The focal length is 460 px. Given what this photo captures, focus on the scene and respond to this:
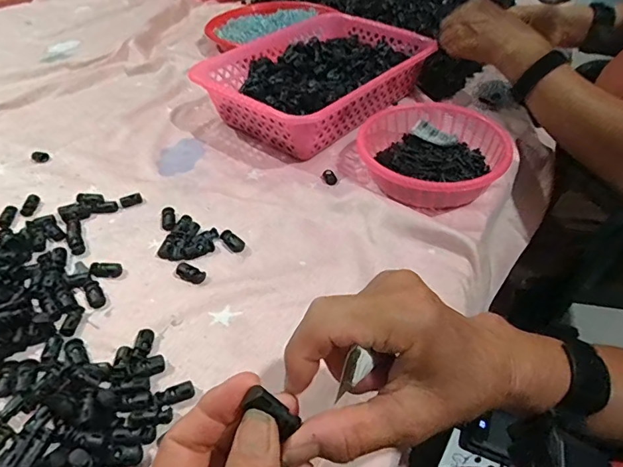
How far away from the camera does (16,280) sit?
1.422 ft

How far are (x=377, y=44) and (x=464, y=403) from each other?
0.60 m

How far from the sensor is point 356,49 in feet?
2.19

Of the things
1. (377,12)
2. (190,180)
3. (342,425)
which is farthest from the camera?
(377,12)

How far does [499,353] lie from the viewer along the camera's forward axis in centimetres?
24.0

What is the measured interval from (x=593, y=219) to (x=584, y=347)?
13.12 inches

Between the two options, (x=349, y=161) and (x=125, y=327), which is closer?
(x=125, y=327)

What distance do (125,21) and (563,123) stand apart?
2.698 feet

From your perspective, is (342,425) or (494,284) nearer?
(342,425)

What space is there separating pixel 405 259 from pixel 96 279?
294mm

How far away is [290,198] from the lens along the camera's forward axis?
507mm

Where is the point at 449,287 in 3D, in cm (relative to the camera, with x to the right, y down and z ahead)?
(12.9, 5.0, 41.6)

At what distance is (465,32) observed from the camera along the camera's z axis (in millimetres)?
572

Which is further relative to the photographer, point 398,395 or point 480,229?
point 480,229

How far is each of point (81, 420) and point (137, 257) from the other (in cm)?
17.2

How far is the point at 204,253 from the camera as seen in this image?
45.5 centimetres

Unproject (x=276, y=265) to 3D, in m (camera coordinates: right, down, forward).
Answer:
(-0.033, 0.031, 0.445)

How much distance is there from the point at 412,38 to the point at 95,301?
1.774 feet

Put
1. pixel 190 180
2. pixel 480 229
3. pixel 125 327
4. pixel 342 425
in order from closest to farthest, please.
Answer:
pixel 342 425 < pixel 125 327 < pixel 480 229 < pixel 190 180

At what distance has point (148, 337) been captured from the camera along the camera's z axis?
38.7 centimetres

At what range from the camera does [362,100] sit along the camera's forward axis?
22.48 inches

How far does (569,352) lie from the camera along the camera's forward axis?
0.27 meters

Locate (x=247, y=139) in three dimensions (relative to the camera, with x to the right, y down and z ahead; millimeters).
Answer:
(-82, -123, 605)
